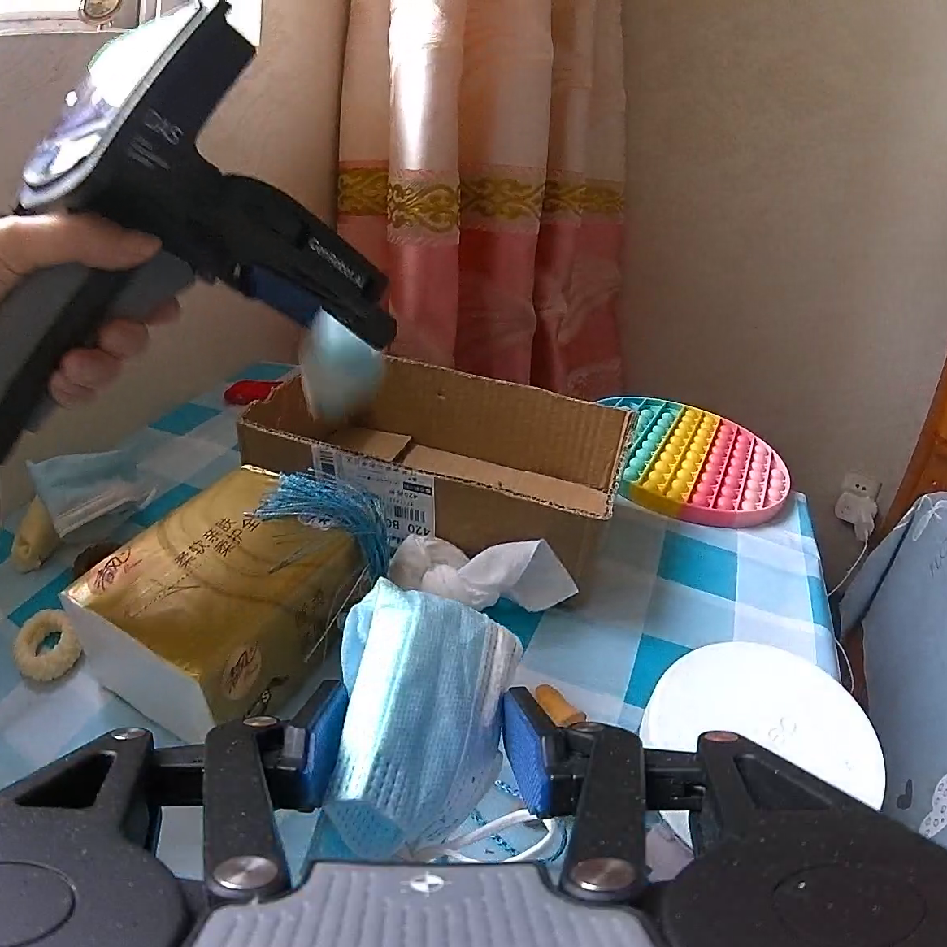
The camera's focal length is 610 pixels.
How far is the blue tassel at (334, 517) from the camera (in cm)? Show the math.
True size ≈ 6.5 cm
Endpoints: (278, 484), (391, 551)
Size in pixels = √((391 − 278)² + (551 − 484)²) = 131 px
Distance = focal length × true size / size in pixels = 610 × 6.5 / 131 = 30.3 cm
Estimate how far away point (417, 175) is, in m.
0.49
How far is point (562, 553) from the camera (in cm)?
30.8
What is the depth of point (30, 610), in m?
0.30
